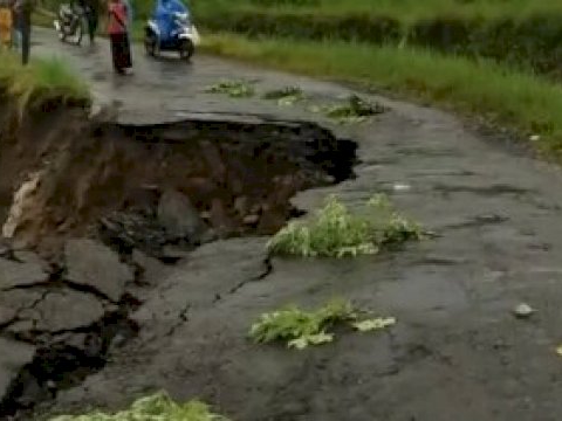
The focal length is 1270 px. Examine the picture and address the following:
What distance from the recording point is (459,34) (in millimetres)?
20454

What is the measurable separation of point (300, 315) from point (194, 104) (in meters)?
7.32

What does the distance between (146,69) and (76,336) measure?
11.8 meters

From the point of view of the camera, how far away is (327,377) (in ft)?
20.1

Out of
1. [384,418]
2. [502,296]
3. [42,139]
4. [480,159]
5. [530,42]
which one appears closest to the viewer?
[384,418]

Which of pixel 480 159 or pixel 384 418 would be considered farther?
pixel 480 159

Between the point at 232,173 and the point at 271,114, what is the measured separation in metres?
1.63

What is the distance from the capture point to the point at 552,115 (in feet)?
42.0

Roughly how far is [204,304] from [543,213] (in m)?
2.89

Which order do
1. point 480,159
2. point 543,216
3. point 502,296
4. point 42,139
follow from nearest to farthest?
point 502,296, point 543,216, point 480,159, point 42,139

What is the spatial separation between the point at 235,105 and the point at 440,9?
8.48 metres

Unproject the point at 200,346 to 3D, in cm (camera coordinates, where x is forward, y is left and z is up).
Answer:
(681, 43, -73)

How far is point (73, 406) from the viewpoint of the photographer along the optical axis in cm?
621

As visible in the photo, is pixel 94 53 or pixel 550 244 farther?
pixel 94 53

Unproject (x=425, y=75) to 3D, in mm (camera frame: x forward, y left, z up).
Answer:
(16277, -1852, 1733)

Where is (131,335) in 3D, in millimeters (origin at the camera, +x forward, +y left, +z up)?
(7303, 856, -715)

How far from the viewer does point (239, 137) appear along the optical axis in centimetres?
1228

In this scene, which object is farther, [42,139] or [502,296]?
[42,139]

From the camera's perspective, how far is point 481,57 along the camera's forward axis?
1861cm

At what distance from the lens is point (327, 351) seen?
6.43m

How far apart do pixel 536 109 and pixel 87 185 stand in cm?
469

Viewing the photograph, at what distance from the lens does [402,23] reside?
21.6 m

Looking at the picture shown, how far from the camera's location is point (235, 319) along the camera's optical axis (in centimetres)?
719
